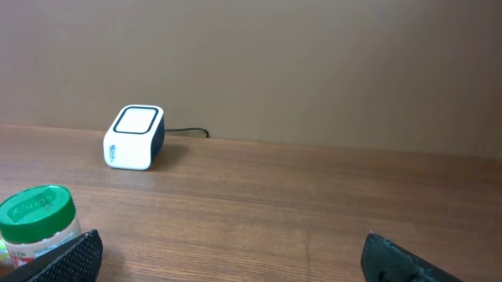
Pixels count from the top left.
From the tips of the fingers, how far is it to the jar? Round it.
The jar is located 24 cm from the end effector's fingertips.
